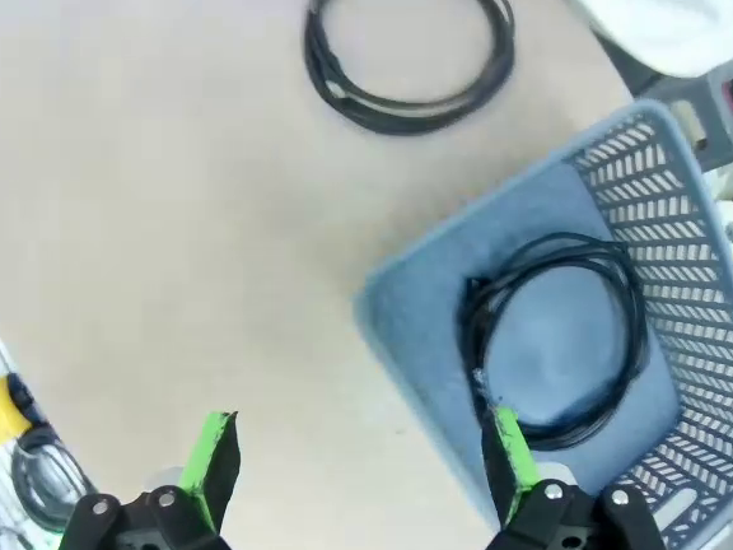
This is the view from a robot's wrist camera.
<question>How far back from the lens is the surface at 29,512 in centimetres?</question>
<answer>43.0</answer>
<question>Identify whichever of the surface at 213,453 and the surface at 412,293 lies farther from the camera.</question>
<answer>surface at 412,293</answer>
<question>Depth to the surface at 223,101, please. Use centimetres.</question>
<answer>32.4</answer>
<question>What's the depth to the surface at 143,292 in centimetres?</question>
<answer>32.7</answer>
